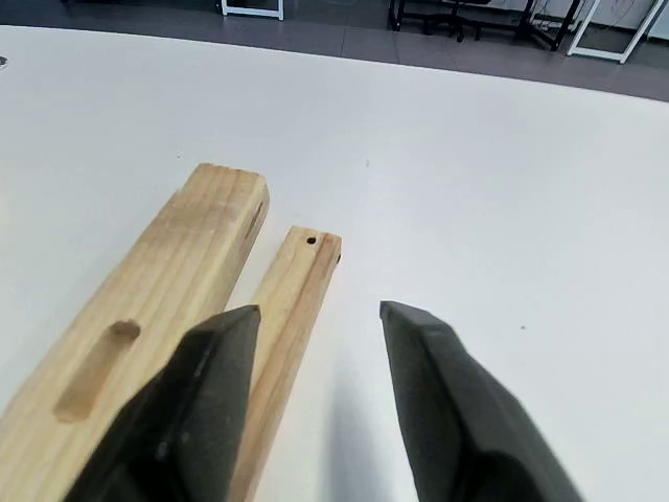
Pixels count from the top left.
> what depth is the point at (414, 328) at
The camera is 7.4 cm from the point at (414, 328).
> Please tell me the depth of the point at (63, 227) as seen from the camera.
It's 16.5 cm away.
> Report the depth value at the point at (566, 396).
Roughly 12.6 cm from the viewpoint.
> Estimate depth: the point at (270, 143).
I'd say 22.4 cm.
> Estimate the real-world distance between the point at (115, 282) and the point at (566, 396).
Looks like 18.3 cm.
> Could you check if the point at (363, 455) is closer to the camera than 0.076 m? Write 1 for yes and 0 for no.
0
